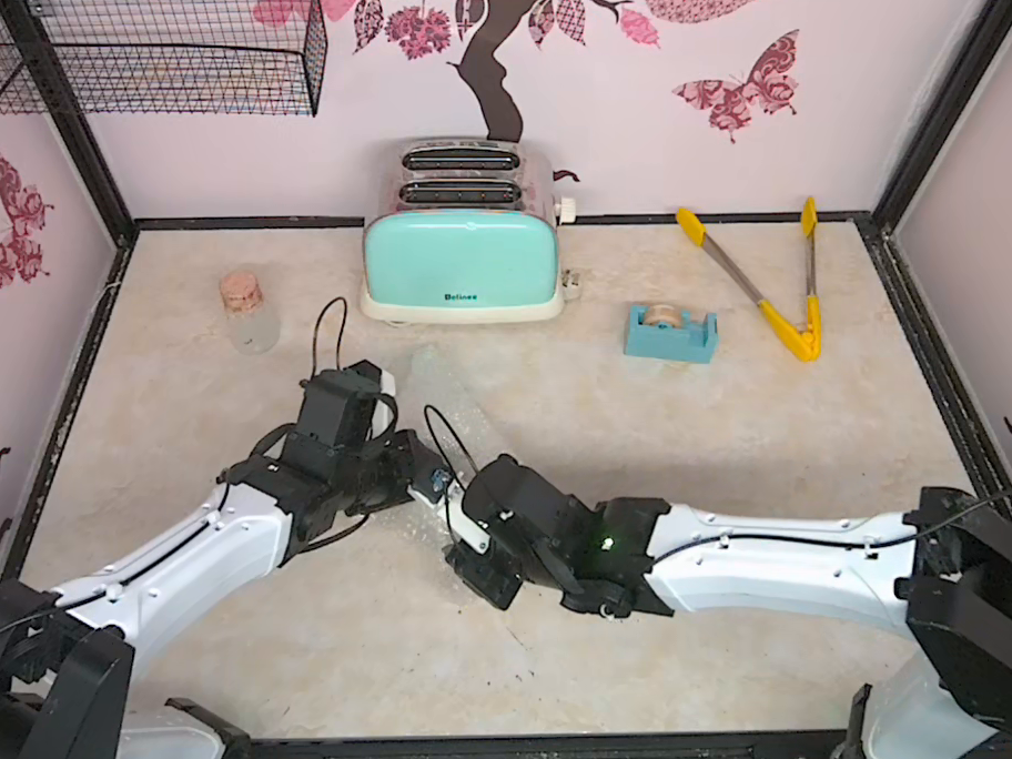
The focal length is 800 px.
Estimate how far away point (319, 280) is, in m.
1.182
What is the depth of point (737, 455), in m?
0.983
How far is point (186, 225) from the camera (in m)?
1.271
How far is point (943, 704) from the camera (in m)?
0.518
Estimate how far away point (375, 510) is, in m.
0.799
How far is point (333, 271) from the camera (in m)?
1.184
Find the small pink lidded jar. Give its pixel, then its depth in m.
(253, 329), 1.068 m
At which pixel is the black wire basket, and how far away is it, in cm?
(47, 36), 100.4 cm
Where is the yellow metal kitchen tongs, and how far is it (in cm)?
(807, 341), 106.2 cm
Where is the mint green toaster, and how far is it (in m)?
(471, 233), 0.991 m
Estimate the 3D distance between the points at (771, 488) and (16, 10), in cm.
106.1
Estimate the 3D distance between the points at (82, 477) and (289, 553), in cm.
47.5
